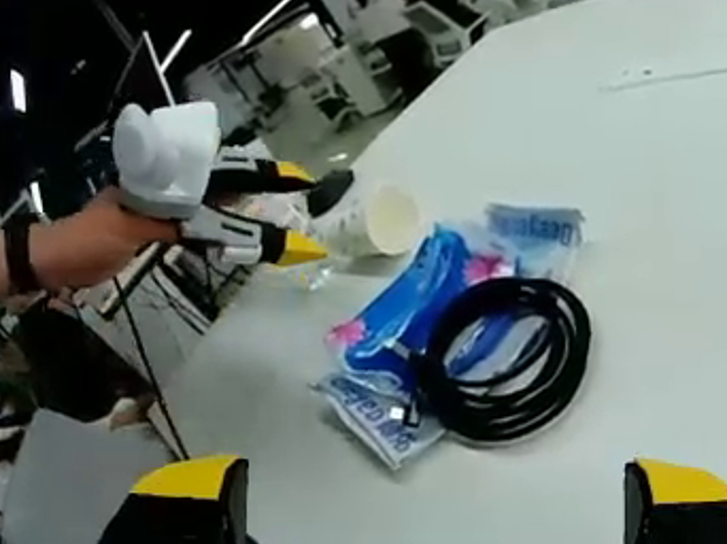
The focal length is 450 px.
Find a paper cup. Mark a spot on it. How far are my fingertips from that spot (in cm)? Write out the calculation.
Where the fingertips would meet: at (462, 435), depth ≈ 12.8 cm
Paper cup: at (375, 219), depth ≈ 42.6 cm
Forward = object depth - fingertip depth = 42.6 - 12.8 = 29.8 cm
Right of the fingertips ≈ -5.8 cm
Down from the fingertips ≈ -8.6 cm
Distance = sqrt(forward^2 + right^2 + down^2) = sqrt(29.8^2 + (-5.8)^2 + (-8.6)^2) = 31.6 cm
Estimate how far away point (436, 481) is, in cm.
23.2
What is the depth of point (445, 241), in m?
0.330
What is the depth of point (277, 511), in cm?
26.7
